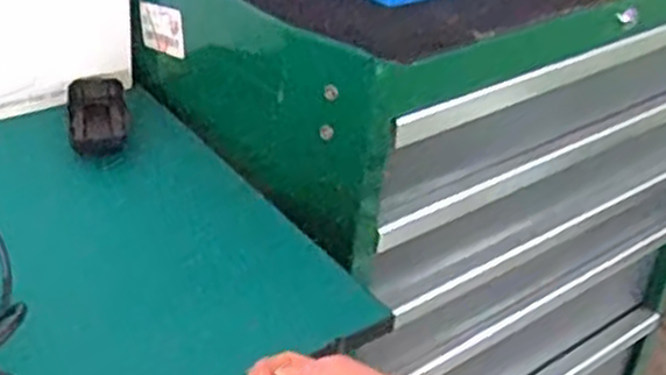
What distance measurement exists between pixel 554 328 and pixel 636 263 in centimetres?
18.0

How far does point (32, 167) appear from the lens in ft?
2.38

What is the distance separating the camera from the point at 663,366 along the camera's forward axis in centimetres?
158.9

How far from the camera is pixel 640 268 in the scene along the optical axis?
1.30 metres

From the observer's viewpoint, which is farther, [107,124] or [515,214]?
[515,214]

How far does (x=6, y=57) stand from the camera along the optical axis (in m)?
0.74

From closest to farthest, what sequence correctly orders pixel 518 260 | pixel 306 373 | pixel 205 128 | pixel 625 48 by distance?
pixel 306 373 < pixel 205 128 < pixel 625 48 < pixel 518 260

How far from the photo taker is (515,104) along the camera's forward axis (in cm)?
132.1

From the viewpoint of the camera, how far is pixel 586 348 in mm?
1386

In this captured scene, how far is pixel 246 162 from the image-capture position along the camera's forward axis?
777 mm

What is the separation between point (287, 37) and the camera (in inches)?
26.72

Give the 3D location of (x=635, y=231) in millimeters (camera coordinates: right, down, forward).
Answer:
(429, 61, 1282)

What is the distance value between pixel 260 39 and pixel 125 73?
0.20m

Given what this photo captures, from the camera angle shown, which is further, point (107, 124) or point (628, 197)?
point (628, 197)

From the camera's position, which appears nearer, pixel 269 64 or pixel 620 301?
pixel 269 64

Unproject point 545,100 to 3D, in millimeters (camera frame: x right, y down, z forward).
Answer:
(308, -128, 1290)

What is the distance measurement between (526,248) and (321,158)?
0.77m

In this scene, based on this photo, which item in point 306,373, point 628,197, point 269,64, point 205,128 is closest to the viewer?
point 306,373

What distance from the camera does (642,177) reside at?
125.5 centimetres

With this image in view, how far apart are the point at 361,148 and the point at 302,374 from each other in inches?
11.63

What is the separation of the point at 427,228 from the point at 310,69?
833 millimetres

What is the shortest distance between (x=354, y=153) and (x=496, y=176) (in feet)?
2.50

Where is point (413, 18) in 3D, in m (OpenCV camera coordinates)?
(0.073, -0.155, 0.792)
